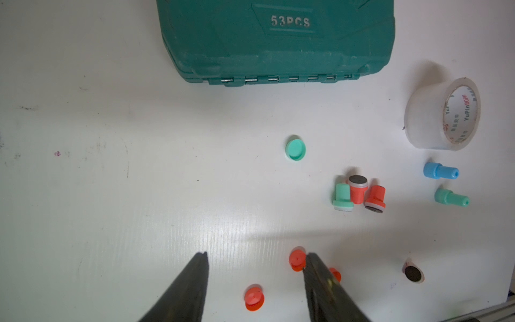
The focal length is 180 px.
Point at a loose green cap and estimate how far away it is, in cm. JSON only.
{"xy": [295, 149], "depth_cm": 23.6}
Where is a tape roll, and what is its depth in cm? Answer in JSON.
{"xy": [442, 114], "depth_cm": 25.1}
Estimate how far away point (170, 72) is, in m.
0.19
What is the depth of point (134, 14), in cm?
17.3
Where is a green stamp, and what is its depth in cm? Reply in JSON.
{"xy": [452, 197], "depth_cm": 31.5}
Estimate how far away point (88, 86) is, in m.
0.17
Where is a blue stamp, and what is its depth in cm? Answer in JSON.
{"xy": [440, 171], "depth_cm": 30.0}
